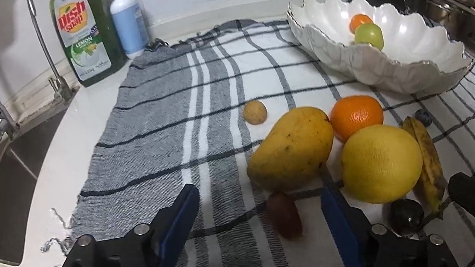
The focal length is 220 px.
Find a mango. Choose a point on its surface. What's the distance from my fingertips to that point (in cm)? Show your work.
Where the fingertips would meet: at (259, 187), depth ≈ 13.1 cm
Mango: at (296, 148), depth ≈ 14.1 cm
Forward = object depth − fingertip depth = 14.1 − 13.1 = 1.0 cm
Right of the fingertips ≈ 2.4 cm
Down from the fingertips ≈ -2.3 cm
Distance = √(forward² + right² + down²) = √(1.0² + 2.4² + (-2.3)²) = 3.5 cm
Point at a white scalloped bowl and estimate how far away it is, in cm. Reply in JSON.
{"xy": [414, 41], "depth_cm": 29.4}
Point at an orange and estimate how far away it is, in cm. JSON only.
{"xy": [356, 17], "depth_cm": 32.0}
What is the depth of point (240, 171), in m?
0.169
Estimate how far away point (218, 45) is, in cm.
35.6
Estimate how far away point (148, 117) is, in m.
0.225
